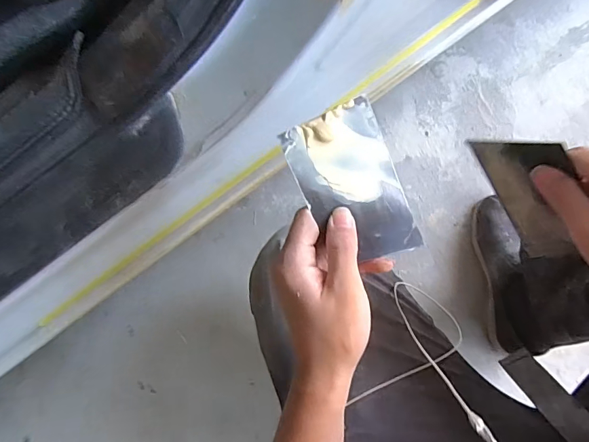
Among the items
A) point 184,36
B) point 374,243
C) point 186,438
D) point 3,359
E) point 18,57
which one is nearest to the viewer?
point 374,243

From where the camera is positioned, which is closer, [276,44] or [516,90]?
[276,44]

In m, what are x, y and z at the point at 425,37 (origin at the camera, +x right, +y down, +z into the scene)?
(0.150, -0.210, 0.458)

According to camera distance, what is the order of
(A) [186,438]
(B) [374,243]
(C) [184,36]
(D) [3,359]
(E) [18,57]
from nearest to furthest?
(B) [374,243]
(C) [184,36]
(E) [18,57]
(D) [3,359]
(A) [186,438]

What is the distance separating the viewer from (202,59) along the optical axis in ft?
1.25

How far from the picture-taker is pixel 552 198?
30.5 cm

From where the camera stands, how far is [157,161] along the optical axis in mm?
418

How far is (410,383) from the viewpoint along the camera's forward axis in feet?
1.27

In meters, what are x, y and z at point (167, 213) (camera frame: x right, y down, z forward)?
(-0.139, -0.008, 0.439)

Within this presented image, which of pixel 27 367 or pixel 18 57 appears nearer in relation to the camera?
pixel 18 57

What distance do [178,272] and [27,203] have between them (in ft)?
1.04

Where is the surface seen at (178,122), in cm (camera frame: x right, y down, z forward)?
(-12.0, -10.3, 41.7)

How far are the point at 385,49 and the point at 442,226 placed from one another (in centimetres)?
35.9

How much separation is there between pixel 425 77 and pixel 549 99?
0.22 meters

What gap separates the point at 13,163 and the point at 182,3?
0.735 feet

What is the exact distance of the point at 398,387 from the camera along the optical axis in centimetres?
38.7

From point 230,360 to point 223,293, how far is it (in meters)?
0.11

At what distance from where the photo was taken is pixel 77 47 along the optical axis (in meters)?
0.39

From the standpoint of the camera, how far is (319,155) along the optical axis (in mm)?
291

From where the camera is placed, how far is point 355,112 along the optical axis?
294 mm

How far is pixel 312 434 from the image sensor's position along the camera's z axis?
0.935 feet

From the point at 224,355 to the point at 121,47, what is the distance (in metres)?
0.51

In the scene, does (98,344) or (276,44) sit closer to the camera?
(276,44)
